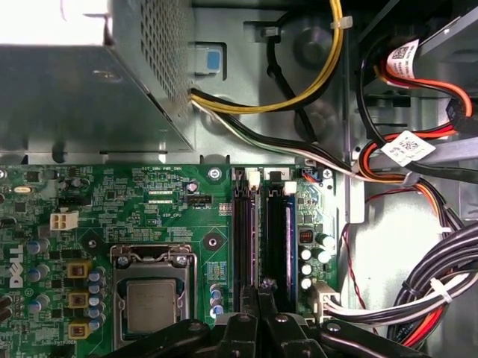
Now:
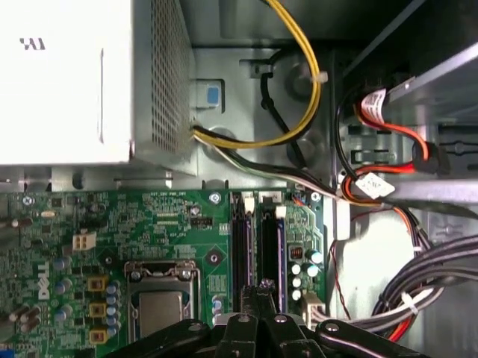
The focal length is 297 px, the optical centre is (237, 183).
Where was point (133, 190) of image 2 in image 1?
[122, 164]
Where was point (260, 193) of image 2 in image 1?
[265, 169]
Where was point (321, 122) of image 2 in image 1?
[333, 93]
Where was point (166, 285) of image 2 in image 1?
[157, 272]
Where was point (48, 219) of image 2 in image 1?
[22, 196]
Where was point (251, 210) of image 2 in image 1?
[256, 186]
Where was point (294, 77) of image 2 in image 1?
[304, 43]
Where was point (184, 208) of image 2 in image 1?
[180, 185]
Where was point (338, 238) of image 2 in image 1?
[352, 221]
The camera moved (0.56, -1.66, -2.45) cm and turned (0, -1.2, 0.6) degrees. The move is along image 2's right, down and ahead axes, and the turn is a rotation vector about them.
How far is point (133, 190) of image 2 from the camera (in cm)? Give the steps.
Same point in image 1: (122, 164)
Lens distortion: small
With the camera's turn undone = (122, 164) rotated by (0, 1.2, -0.6) degrees = (129, 165)
Disparity in y = 165 - 190 = -25 px
Pixels from centre = 165 - 183 = -18 px
Depth = (focal length * move down - pixels from centre * move ahead) / disparity = (297 * (-1.66) - (-18) * (-2.45)) / (-25) = (-493.02 - 44.1) / (-25) = -537.12 / (-25) = 21.5 cm
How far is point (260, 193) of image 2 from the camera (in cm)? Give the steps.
Same point in image 1: (265, 169)
Lens distortion: small
With the camera's turn undone = (265, 169) rotated by (0, 1.2, -0.6) degrees = (271, 169)
Disparity in y = 169 - 193 = -24 px
Pixels from centre = 169 - 183 = -14 px
Depth = (focal length * move down - pixels from centre * move ahead) / disparity = (297 * (-1.66) - (-14) * (-2.45)) / (-24) = (-493.02 - 34.3) / (-24) = -527.32 / (-24) = 22.0 cm
